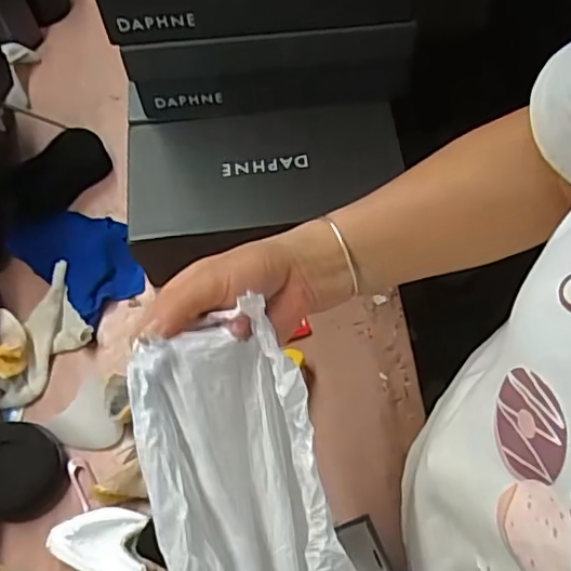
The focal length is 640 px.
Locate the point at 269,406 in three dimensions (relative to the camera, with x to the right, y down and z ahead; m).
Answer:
(-0.009, 0.073, 0.380)

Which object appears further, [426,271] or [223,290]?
[426,271]

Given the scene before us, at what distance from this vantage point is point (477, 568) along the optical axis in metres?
0.35

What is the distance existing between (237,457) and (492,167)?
249 mm

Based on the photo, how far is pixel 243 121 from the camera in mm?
752

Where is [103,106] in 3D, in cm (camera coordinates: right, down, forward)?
(-23.2, -22.6, 86.7)

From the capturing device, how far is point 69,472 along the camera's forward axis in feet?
2.10

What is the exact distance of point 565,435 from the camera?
0.866 feet

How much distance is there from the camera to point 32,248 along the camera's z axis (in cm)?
75.6

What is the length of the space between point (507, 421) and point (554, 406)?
3.6 cm

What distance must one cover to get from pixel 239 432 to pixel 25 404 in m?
0.39

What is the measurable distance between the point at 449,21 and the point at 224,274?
112.5 cm

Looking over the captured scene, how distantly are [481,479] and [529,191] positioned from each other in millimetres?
190

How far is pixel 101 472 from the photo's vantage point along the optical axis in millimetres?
640

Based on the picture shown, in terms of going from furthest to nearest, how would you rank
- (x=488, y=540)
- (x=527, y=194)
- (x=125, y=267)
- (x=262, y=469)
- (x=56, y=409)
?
(x=125, y=267), (x=56, y=409), (x=527, y=194), (x=262, y=469), (x=488, y=540)

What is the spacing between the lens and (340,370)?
68.4cm

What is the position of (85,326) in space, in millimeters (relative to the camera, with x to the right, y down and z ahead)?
(-217, 46, 710)

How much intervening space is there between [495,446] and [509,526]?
4.0 centimetres

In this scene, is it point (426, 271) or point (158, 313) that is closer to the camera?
point (158, 313)

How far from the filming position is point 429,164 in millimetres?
446

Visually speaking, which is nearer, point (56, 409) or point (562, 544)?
point (562, 544)

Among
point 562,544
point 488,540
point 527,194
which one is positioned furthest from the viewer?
point 527,194

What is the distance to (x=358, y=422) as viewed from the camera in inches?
25.55
